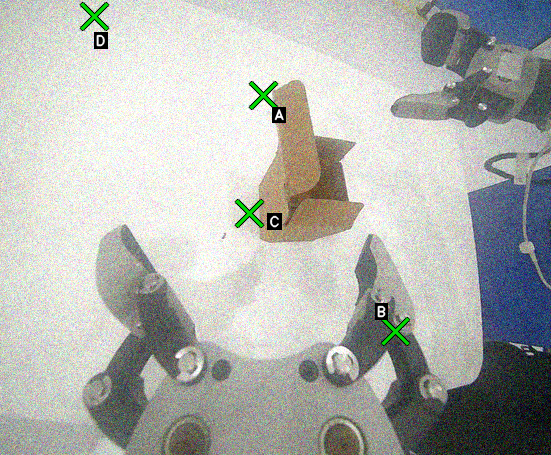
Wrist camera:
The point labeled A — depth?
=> The picture puts the point labeled A at a depth of 32.4 centimeters.
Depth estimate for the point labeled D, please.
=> The picture puts the point labeled D at a depth of 26.5 centimeters.
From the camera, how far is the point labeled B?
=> The point labeled B appears at a camera distance of 7.6 centimeters.
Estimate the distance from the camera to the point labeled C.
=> Seen from the camera, the point labeled C lies at a depth of 27.6 centimeters.
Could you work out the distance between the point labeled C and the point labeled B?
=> The straight-line distance between the point labeled C and the point labeled B is 22.1 centimeters.
